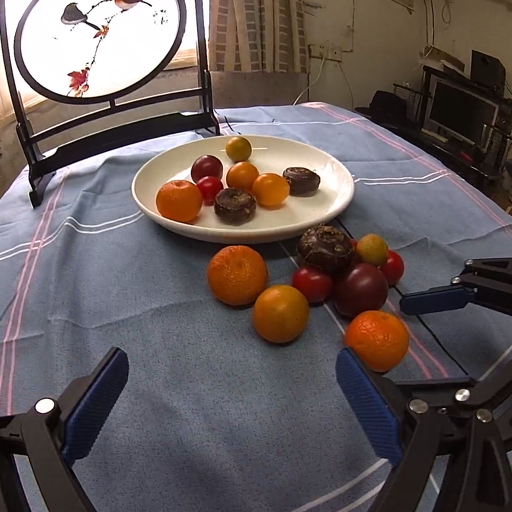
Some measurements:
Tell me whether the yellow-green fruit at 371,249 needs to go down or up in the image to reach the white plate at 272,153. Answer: up
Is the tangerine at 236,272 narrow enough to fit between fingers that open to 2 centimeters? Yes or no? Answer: No
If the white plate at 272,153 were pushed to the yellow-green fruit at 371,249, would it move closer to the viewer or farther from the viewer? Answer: closer
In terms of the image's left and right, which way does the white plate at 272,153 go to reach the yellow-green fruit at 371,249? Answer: right
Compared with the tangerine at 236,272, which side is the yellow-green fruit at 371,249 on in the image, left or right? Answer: right
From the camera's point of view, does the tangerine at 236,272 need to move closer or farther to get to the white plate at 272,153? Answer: farther
